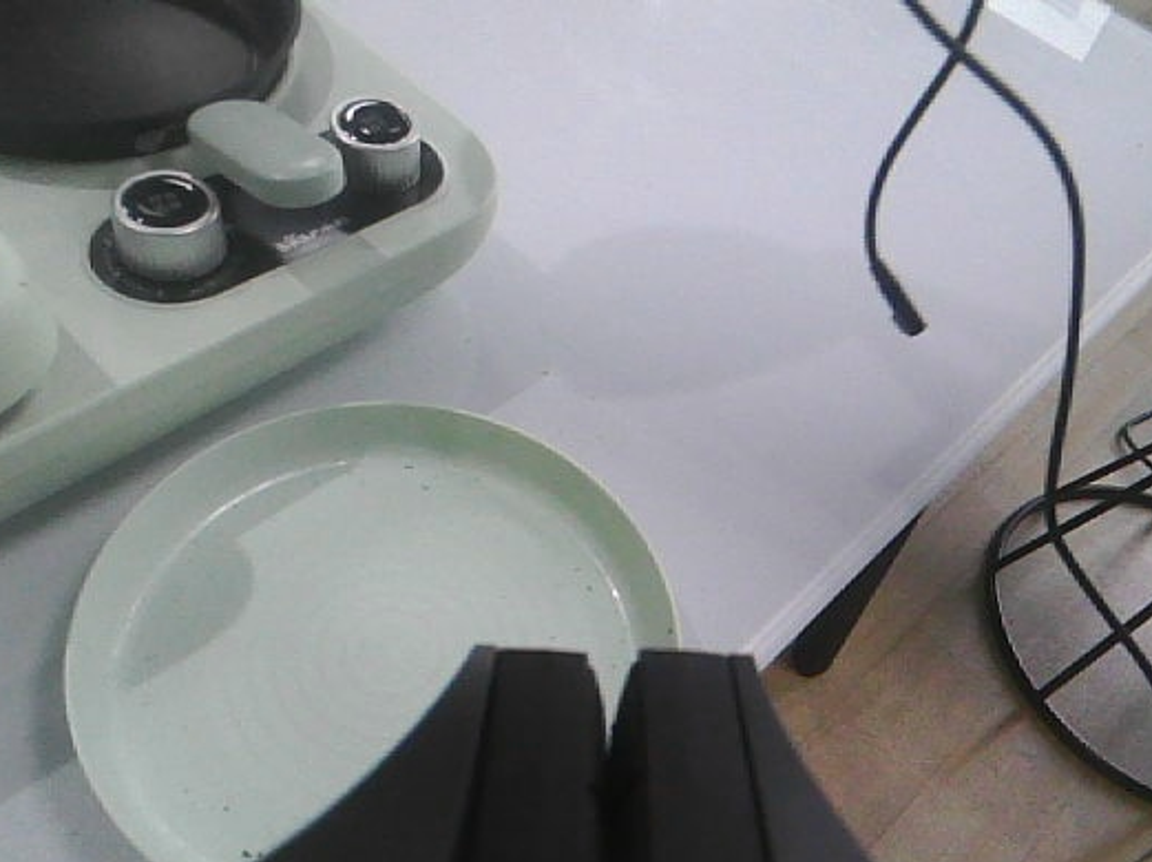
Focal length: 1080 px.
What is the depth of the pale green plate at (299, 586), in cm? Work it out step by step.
True size ≈ 18.3 cm
Edges: (71, 728), (604, 491)
Apparent size = √((604 - 71)² + (728 - 491)²) = 583 px
Depth = focal length × true size / apparent size = 1080 × 18.3 / 583 = 33.9 cm
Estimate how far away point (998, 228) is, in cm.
57.1
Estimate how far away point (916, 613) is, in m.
1.373
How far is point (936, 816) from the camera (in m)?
1.210
